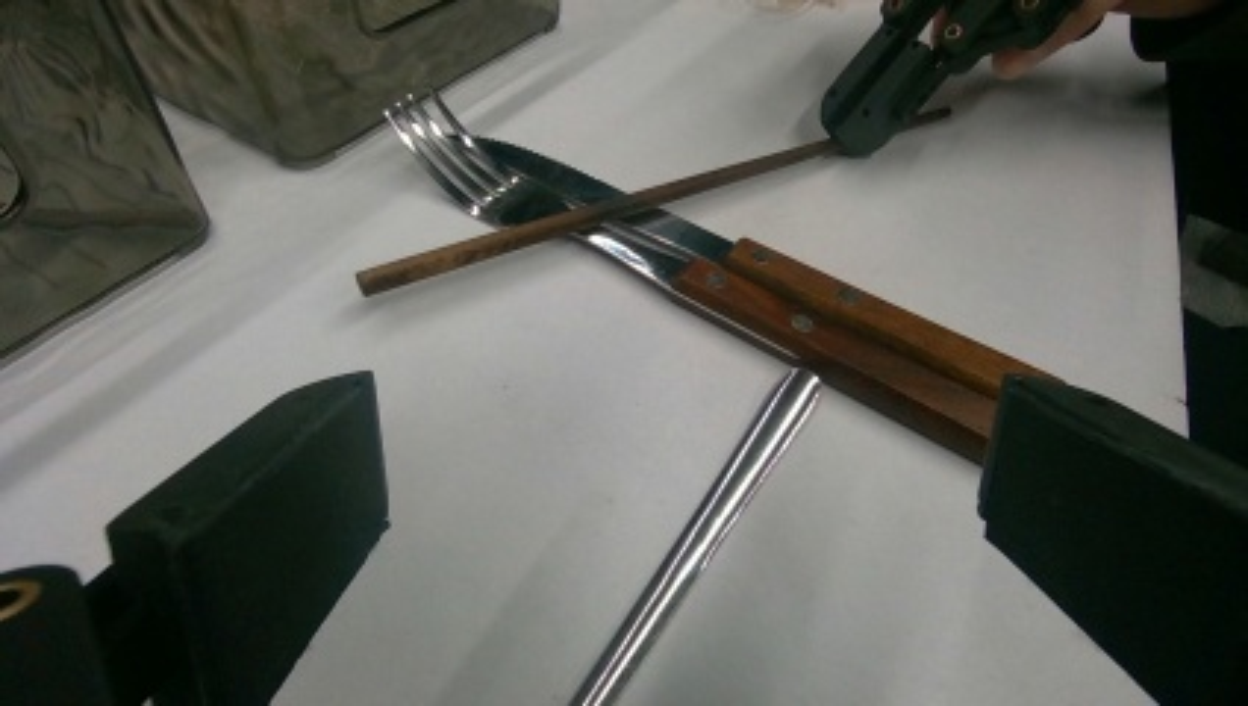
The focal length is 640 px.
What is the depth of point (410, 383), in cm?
15.7
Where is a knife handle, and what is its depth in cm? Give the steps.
Position in the image: (899, 386)
Opposite edges: (824, 378), (852, 326)
Apparent span = sqrt((852 - 824)^2 + (378 - 326)^2) = 59 px
Physical span ≈ 1.6 cm
Distance = focal length * physical span / apparent span = 640 * 1.6 / 59 = 17.4 cm
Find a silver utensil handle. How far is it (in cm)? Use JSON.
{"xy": [790, 404], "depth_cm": 16.5}
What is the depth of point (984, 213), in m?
0.233
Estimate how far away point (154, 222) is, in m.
0.162
